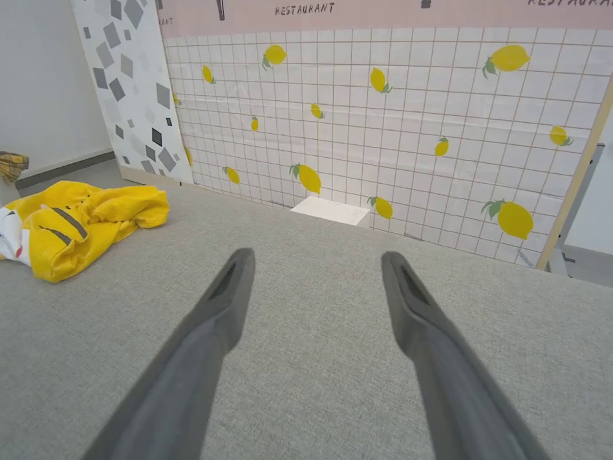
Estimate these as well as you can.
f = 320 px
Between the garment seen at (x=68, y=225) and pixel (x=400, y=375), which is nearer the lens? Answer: pixel (x=400, y=375)
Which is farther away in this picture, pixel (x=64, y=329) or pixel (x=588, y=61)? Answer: pixel (x=588, y=61)
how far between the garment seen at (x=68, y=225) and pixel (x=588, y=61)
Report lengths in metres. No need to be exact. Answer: 0.89 metres
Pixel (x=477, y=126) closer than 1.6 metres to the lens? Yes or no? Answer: yes
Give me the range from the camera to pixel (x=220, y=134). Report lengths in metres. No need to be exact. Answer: 1.13 metres
